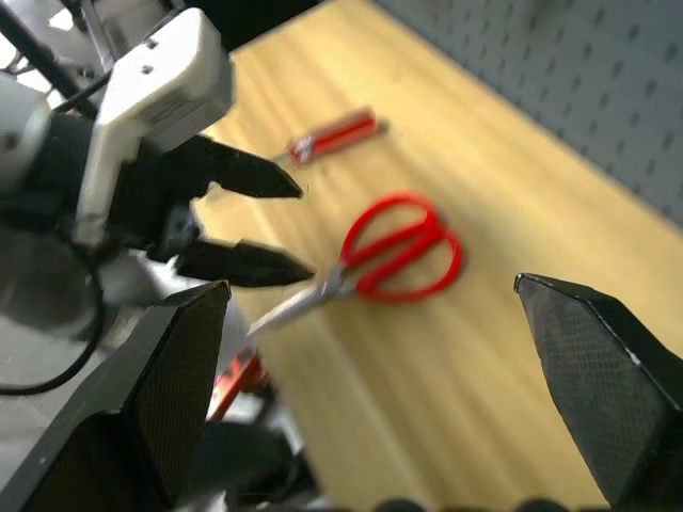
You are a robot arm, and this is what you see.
- distance from point x=361, y=143 to point x=556, y=314 (cm): 32.3
- point x=273, y=129 distance from lens (cm): 42.3
- point x=556, y=314 vs point x=406, y=449 farther: point x=406, y=449
